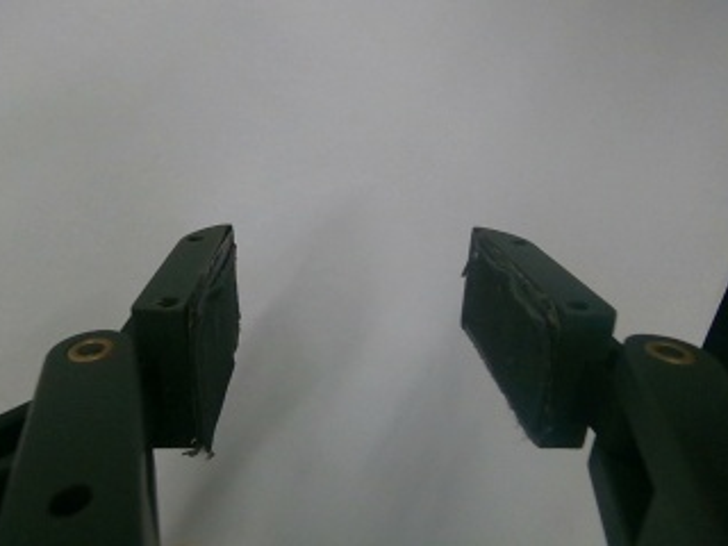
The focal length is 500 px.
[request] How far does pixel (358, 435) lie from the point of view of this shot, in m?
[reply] approx. 0.141m
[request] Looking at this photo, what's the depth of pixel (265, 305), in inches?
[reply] approx. 5.7in
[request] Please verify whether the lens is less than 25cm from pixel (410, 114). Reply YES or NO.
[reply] YES
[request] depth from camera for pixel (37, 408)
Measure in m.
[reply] approx. 0.059m
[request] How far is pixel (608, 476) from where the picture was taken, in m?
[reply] approx. 0.073m
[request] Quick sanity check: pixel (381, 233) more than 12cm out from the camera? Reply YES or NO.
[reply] YES
